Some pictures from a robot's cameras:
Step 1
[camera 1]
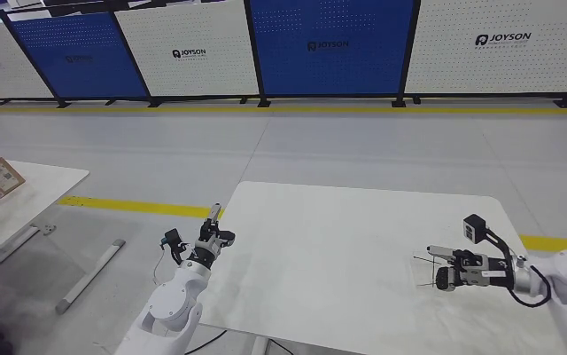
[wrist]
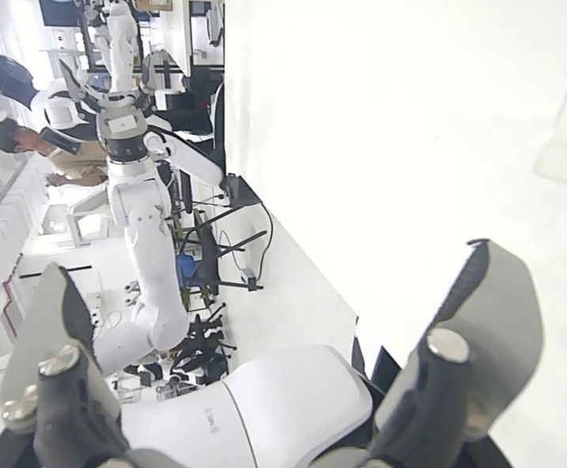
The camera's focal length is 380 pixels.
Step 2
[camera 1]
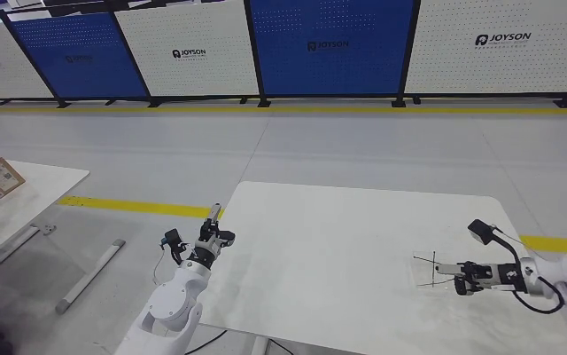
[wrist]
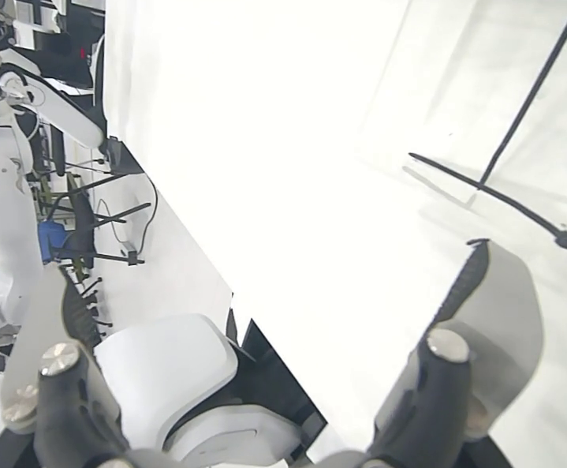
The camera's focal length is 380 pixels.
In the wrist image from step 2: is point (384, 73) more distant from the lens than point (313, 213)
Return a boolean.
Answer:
False
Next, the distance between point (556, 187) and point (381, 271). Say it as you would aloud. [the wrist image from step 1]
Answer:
Six inches.
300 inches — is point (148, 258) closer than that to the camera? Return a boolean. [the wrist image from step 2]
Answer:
True
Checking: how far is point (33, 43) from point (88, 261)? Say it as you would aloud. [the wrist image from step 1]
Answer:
One hundred twenty-five inches.
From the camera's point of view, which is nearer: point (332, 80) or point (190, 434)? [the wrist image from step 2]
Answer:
Point (332, 80).
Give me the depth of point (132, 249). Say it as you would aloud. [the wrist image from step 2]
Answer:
One hundred seventeen inches.
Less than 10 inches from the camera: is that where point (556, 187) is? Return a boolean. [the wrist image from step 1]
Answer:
True
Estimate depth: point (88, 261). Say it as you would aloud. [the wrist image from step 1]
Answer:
Two hundred twelve inches.
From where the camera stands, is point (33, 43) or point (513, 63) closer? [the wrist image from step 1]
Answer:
Point (513, 63).
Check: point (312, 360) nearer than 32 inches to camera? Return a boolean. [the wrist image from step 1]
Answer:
True
